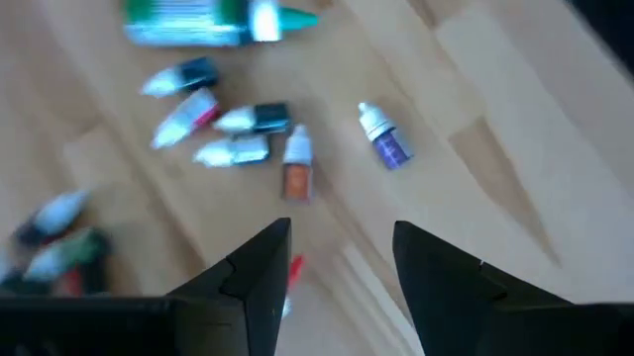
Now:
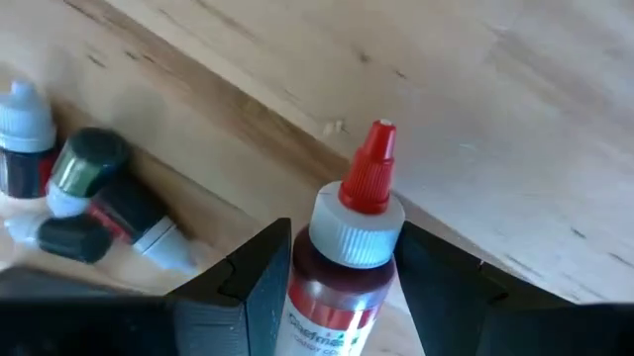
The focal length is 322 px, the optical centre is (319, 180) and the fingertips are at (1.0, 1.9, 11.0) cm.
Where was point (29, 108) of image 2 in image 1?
[76, 201]
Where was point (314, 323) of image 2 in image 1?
out of view
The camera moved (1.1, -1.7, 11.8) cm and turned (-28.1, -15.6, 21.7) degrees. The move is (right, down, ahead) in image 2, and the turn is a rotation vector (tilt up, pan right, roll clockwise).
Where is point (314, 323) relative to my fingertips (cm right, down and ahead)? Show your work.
Same point in image 1: out of view, so can't triangulate
Depth ≈ 9.5 cm
Right of the camera = (x − centre x) × depth / focal length = (314 − 319) × 9.5 / 322 = -0.1 cm
Down from the camera = (y − centre y) × depth / focal length = (323 − 180) × 9.5 / 322 = 4.2 cm
Offset = (right, down, depth) − fingertips = (-0.1, 4.2, 9.5) − (1.0, 1.9, 11.0) = (-1.1, 2.3, -1.5) cm
If I closed now, would that point be between the fingertips? maybe
